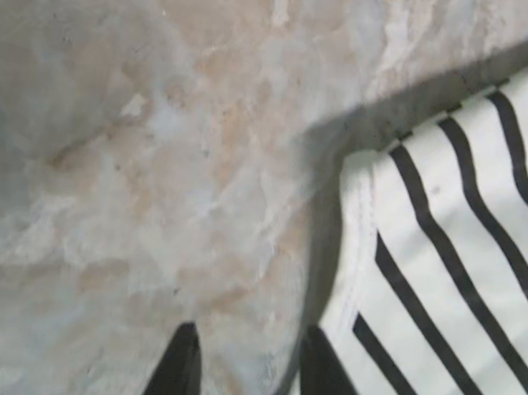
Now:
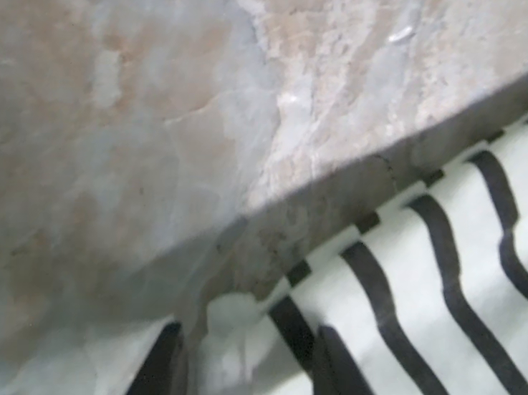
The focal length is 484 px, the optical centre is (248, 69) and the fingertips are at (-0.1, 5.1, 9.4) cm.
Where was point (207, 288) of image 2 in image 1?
[338, 153]
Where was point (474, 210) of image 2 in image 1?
out of view
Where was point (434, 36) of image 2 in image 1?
out of view
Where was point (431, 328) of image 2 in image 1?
[504, 203]
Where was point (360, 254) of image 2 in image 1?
[450, 124]
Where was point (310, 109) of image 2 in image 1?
[407, 36]
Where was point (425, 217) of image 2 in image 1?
[497, 104]
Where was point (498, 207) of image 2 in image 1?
out of view
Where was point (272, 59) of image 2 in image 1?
[381, 0]
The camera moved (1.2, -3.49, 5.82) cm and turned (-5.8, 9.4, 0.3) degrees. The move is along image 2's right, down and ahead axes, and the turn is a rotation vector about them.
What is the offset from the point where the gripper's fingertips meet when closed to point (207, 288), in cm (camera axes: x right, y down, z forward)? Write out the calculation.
Same point in image 1: (338, 153)
Lens distortion: small
Without the rotation = (338, 153) rotated by (5.8, -9.4, -0.3) degrees = (257, 102)
Disparity in y = 102 − 288 = -186 px
Pixels from centre = 102 − 69 = 33 px
Depth = (focal length × move down − pixels from centre × move ahead) / disparity = (484 × (-3.49) − 33 × 5.82) / (-186) = (-1689.16 − 192.06) / (-186) = -1881.22 / (-186) = 10.1 cm
Right of the camera ≈ -0.9 cm
Down from the camera ≈ 4.3 cm
From the fingertips = (right, down, depth) − fingertips = (-0.9, 4.3, 10.1) − (-0.1, 5.1, 9.4) = (-0.8, -0.8, 0.7) cm
Would the fingertips close on that exact spot? maybe
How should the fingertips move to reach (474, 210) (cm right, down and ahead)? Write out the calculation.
Same point in image 1: out of view, so can't triangulate
Depth by eye ≈ 11.1 cm
Right of the camera ≈ 5.2 cm
Down from the camera ≈ 3.0 cm
From the fingertips = (right, down, depth) − fingertips = (5.2, 3.0, 11.1) − (-0.1, 5.1, 9.4) = (5.3, -2.1, 1.7) cm
Would the fingertips close on that exact spot? no
